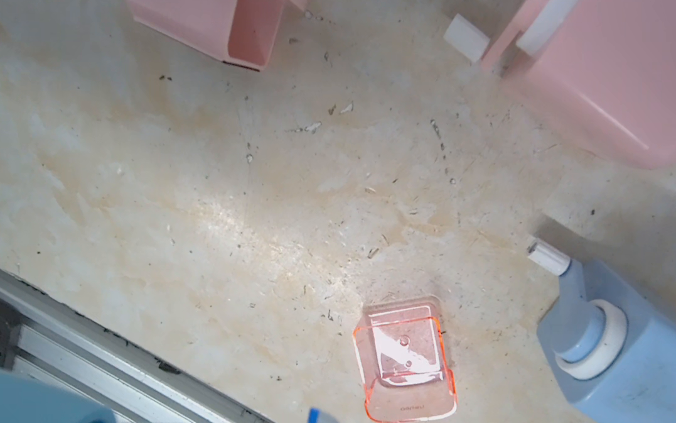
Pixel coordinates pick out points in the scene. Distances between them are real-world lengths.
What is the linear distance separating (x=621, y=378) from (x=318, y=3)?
219mm

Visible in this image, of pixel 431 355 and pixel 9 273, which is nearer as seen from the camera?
pixel 431 355

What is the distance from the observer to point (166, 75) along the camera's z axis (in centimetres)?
25.6

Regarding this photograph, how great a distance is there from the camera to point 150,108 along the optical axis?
0.263 m

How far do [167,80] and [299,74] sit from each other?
0.258ft

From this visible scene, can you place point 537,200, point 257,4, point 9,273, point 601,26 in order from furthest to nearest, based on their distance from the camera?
point 9,273
point 537,200
point 257,4
point 601,26

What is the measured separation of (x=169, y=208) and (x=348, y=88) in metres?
0.134

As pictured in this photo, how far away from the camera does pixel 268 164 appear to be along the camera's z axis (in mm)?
257

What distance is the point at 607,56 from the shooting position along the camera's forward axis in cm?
14.5

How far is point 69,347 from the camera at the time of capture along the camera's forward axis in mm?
315

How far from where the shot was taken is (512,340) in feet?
0.830

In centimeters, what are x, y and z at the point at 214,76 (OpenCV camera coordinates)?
(-6.9, -6.9, 25.1)

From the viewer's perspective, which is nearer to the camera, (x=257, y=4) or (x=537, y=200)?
(x=257, y=4)

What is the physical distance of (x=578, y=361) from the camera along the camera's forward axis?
0.591 feet

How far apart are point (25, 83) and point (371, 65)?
212mm

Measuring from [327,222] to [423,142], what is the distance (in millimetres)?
71

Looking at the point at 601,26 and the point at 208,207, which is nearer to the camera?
the point at 601,26

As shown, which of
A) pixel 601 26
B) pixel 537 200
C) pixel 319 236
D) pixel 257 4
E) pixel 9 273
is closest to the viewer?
pixel 601 26

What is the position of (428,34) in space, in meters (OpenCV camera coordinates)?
(0.047, -0.082, 0.225)

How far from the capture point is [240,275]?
0.278 m

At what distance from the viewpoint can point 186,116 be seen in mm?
260

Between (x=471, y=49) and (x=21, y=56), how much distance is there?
0.855ft

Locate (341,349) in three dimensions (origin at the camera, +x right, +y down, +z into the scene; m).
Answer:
(0.002, 0.088, 0.277)
